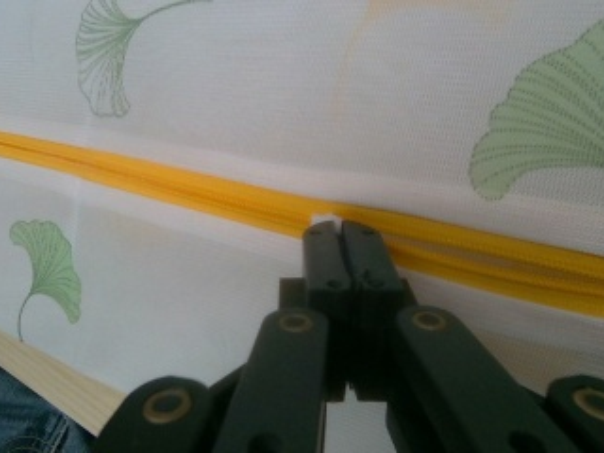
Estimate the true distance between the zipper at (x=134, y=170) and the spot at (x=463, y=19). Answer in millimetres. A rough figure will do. 131
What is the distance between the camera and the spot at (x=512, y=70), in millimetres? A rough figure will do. 93
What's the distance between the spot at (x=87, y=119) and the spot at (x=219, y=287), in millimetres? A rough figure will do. 102
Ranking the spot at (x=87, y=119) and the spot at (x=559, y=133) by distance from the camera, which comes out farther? spot at (x=87, y=119)
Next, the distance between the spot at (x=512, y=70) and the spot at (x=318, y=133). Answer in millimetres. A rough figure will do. 50
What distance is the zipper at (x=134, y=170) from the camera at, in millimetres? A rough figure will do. 169
